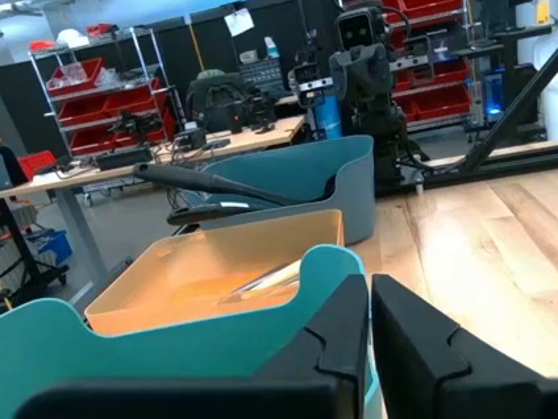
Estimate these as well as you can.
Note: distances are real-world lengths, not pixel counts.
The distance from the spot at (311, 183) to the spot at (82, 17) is 479.4 centimetres.
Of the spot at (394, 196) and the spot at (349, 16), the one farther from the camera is the spot at (394, 196).
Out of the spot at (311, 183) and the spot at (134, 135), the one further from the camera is the spot at (134, 135).
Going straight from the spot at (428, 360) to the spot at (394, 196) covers 68.5 centimetres.
